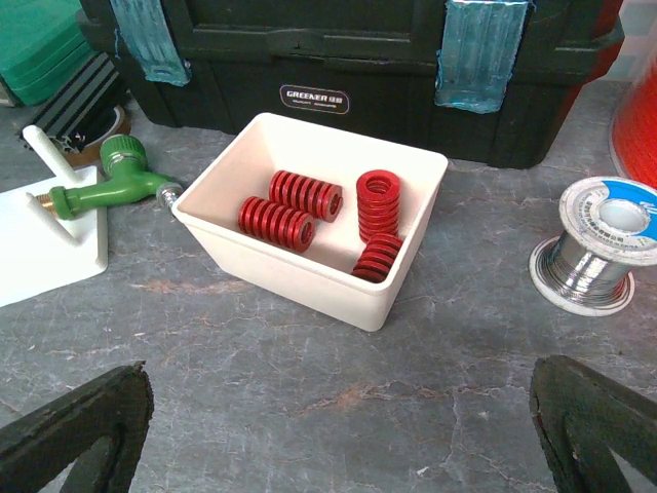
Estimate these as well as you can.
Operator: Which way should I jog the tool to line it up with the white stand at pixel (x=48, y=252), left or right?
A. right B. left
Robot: B
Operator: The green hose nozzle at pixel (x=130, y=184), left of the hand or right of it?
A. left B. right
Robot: A
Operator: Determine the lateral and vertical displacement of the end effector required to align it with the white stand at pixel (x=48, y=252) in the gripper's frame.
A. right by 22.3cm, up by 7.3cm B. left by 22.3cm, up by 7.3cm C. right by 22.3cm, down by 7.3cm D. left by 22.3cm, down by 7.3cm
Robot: D
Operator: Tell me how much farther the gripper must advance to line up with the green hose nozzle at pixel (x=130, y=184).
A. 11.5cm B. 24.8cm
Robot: B
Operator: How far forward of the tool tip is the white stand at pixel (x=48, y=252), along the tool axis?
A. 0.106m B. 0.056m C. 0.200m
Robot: C
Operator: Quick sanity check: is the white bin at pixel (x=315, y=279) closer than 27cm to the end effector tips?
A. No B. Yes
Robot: B
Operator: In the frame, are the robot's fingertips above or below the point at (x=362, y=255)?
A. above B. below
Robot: B
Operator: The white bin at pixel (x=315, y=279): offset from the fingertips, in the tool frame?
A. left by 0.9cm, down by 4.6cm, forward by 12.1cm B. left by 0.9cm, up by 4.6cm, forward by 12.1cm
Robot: A
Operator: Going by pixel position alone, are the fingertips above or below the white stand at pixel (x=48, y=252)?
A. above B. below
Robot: B
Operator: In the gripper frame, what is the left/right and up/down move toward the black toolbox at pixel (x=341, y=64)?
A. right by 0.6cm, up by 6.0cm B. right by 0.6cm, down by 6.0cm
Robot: A
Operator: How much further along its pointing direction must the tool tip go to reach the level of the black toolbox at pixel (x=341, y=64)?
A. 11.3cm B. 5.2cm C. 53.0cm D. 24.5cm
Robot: D
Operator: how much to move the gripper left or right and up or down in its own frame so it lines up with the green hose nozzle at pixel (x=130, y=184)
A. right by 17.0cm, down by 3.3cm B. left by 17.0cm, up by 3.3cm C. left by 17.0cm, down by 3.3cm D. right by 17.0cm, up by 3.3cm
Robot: C
